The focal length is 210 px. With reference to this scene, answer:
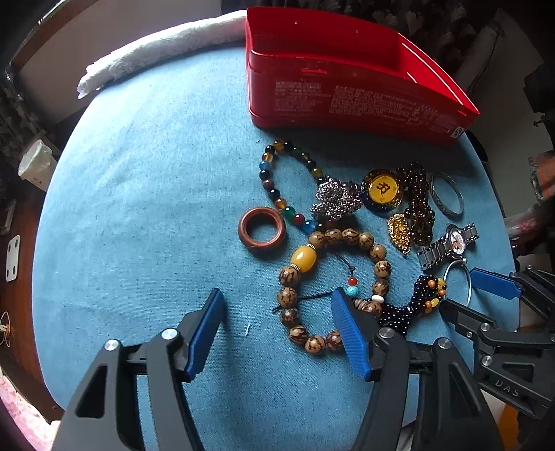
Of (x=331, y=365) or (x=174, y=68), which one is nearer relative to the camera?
(x=331, y=365)

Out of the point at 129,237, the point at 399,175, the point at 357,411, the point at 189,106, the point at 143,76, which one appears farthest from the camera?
the point at 143,76

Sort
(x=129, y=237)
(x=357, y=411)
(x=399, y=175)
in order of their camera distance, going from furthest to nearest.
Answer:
(x=399, y=175) > (x=129, y=237) > (x=357, y=411)

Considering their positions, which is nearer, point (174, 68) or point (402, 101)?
point (402, 101)

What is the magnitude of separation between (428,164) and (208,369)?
25.5cm

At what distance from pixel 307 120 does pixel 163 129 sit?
131mm

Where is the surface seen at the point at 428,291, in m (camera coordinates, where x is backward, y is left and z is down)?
(-0.116, -0.104, 0.038)

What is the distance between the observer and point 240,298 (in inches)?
4.77

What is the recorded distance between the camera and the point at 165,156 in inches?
5.90

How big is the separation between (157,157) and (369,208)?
0.174 m

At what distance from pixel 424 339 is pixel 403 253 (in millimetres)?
69

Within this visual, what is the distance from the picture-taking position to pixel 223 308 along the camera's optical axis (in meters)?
0.117

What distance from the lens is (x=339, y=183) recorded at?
0.136 metres

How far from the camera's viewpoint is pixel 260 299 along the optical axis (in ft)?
0.399

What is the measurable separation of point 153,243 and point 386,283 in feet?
0.504

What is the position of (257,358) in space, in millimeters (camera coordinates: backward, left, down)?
(-110, 12, 72)

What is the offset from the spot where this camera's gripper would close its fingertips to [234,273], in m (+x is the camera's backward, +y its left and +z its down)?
(0.005, 0.026, -0.012)

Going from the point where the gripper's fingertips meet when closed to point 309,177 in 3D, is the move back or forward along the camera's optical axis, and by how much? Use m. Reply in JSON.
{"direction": "forward", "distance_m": 0.020}

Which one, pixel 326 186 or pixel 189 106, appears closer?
pixel 326 186

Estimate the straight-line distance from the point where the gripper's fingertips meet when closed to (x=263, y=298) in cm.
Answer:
1.2

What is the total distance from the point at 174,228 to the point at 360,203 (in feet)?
0.409

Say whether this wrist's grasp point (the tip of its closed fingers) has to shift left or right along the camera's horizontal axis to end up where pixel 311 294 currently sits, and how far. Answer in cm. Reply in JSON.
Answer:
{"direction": "right", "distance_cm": 2.1}

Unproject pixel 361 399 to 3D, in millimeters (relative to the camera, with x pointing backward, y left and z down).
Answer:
(-101, -55, 107)

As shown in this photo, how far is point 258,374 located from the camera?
106 millimetres

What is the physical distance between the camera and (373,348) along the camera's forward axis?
0.065 metres

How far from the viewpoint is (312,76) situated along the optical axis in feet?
0.374

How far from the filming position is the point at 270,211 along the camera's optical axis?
132 mm
